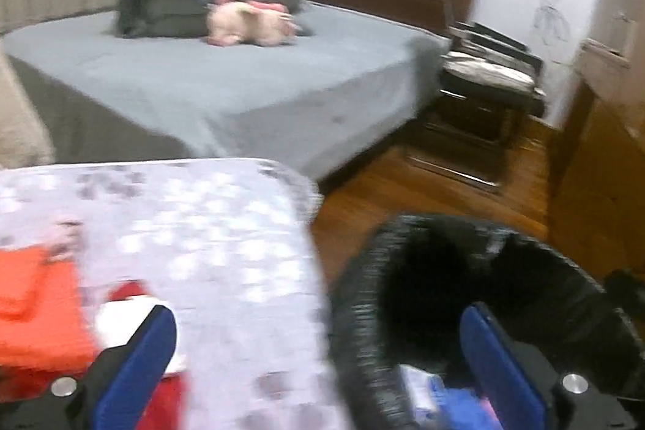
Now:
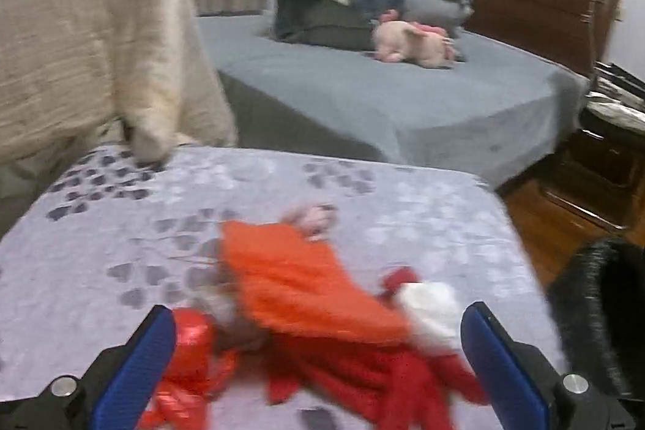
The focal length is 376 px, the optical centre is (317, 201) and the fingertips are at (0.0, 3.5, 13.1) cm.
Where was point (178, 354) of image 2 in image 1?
out of view
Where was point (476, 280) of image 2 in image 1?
[229, 284]
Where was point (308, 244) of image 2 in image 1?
[42, 266]
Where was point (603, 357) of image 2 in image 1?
[360, 357]
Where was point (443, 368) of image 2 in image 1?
[162, 392]
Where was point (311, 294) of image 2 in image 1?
[13, 323]
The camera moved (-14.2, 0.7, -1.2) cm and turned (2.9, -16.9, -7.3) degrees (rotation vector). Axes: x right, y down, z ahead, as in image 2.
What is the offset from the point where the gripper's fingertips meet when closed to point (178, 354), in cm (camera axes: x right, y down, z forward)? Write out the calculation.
Same point in image 1: out of view, so can't triangulate
Estimated depth ≈ 19.7 cm
Right of the camera ≈ -8.2 cm
Down from the camera ≈ 9.0 cm
From the fingertips = (right, down, depth) - fingertips = (-8.2, 9.0, 19.7) - (0.0, 3.5, 13.1) = (-8.2, 5.5, 6.6) cm
Between the fingers? no
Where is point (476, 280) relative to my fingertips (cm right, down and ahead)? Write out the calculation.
Same point in image 1: (229, 284)
Lens distortion: too large to triangulate
Estimated depth ≈ 32.5 cm
Right of the camera ≈ 15.0 cm
Down from the camera ≈ 7.4 cm
From the fingertips = (right, down, depth) - fingertips = (15.0, 7.4, 32.5) - (0.0, 3.5, 13.1) = (15.0, 3.9, 19.4) cm
Between the fingers? no
